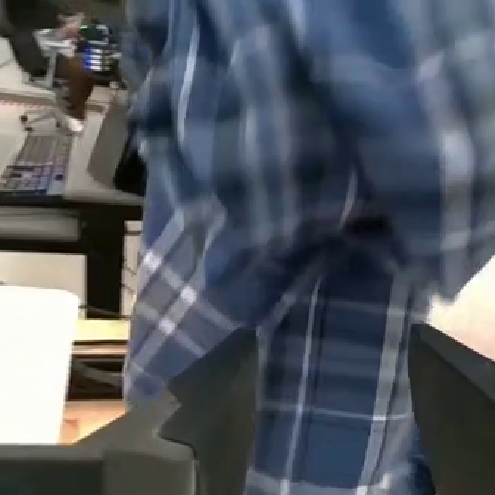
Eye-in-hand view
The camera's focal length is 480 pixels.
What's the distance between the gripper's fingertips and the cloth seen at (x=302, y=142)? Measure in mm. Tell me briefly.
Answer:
From the end effector fingertips to the cloth seen at (x=302, y=142) it is 46 millimetres.
